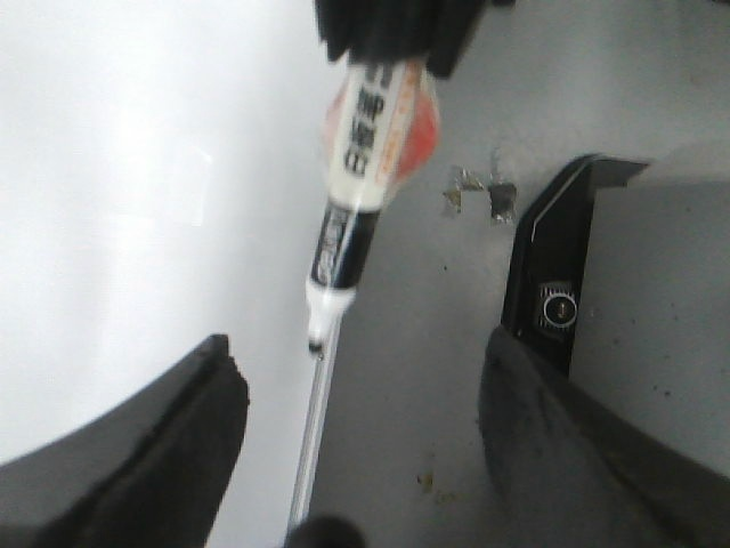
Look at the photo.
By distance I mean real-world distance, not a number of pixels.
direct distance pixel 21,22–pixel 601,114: 101.3 cm.
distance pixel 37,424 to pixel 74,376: 2.6 cm.
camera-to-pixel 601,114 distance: 105.5 cm.
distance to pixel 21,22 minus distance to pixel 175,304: -7.3 cm.
